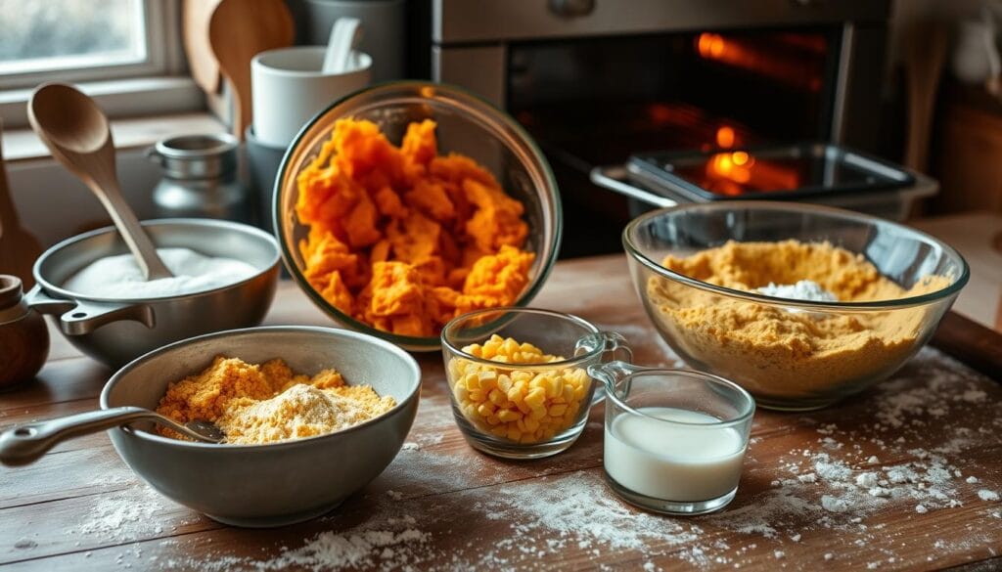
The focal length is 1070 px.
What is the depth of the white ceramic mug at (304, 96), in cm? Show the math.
Edges: (251, 79), (371, 79)
Actual size ≈ 15.4 cm
Size in the image = 371 - 251 = 120 px
Distance = focal length × actual size / size in the image = 1070 × 15.4 / 120 = 137.3 cm
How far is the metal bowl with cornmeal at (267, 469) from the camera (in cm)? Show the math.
Edges: (108, 437), (420, 396)
Actual size ≈ 23.4 cm
Size in the image = √((420 - 108)² + (437 - 396)²) = 315 px
Distance = focal length × actual size / size in the image = 1070 × 23.4 / 315 = 79.5 cm
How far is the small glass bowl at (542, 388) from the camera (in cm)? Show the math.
Edges: (443, 359), (631, 359)
Actual size ≈ 16.3 cm
Size in the image = 631 - 443 = 188 px
Distance = focal length × actual size / size in the image = 1070 × 16.3 / 188 = 92.8 cm
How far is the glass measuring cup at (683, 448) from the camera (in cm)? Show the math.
Edges: (603, 438), (750, 438)
Actual size ≈ 11.9 cm
Size in the image = 750 - 603 = 147 px
Distance = focal length × actual size / size in the image = 1070 × 11.9 / 147 = 86.6 cm
